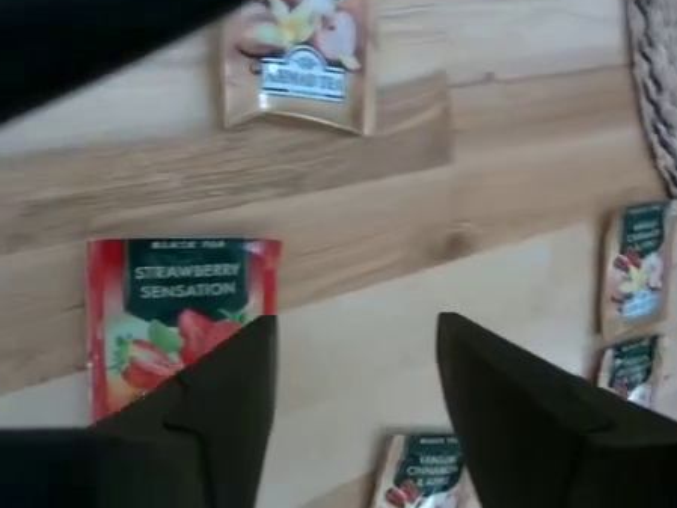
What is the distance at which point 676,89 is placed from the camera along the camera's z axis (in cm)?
27.3

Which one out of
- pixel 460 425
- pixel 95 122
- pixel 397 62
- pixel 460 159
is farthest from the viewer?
pixel 460 159

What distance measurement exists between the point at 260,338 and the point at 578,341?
0.242 meters

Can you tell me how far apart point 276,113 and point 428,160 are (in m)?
0.072

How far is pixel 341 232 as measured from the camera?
19.7cm

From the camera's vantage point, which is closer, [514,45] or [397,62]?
[397,62]

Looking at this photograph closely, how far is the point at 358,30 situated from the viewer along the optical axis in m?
0.181

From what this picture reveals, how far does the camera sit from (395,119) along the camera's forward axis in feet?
0.653

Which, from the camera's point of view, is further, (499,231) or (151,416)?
(499,231)

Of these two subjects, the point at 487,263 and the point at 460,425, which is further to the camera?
the point at 487,263

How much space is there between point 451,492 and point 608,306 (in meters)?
0.135

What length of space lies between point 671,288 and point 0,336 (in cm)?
35.5

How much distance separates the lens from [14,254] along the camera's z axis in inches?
5.69

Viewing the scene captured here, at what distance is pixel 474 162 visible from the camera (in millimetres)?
222

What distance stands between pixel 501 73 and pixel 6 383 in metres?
0.227

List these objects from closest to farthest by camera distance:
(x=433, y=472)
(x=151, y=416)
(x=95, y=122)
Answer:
(x=151, y=416), (x=95, y=122), (x=433, y=472)

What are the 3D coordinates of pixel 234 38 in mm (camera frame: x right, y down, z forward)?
(-35, -72, 160)

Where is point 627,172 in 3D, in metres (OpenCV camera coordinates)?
(0.158, -0.045, 0.273)

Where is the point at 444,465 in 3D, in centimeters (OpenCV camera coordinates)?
(5.2, 10.4, 24.3)

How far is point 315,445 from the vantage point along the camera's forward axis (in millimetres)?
210

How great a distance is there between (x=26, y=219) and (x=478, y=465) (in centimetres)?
14.2

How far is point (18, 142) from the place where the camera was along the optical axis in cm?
14.0

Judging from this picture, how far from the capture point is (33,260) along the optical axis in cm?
14.7
